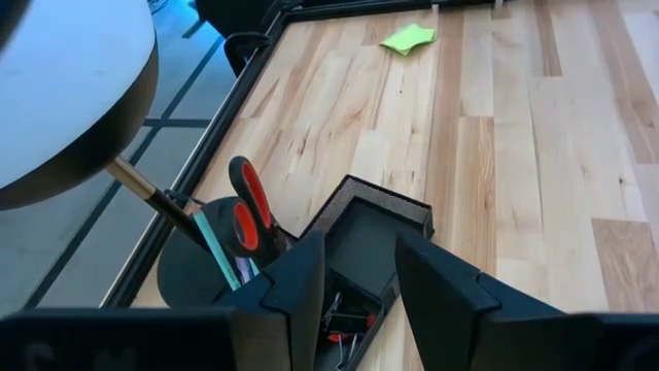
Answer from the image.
Query: how much left or right till im lined up with the black plastic organizer seen at column 365, row 212
Give it in cm.
Result: That's 2.7 cm to the right.
Query: What's the forward offset of the black plastic organizer seen at column 365, row 212 from the fingertips along the tool axis (cm)?
Result: The black plastic organizer seen at column 365, row 212: 25.7 cm.
